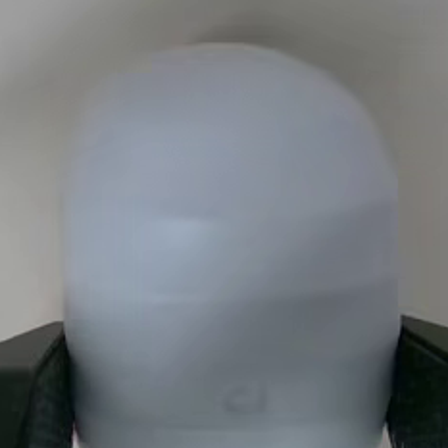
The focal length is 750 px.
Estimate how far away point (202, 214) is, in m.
0.077
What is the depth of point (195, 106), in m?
0.080
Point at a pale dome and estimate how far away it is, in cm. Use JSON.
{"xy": [229, 248], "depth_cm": 7.7}
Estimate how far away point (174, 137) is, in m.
0.079
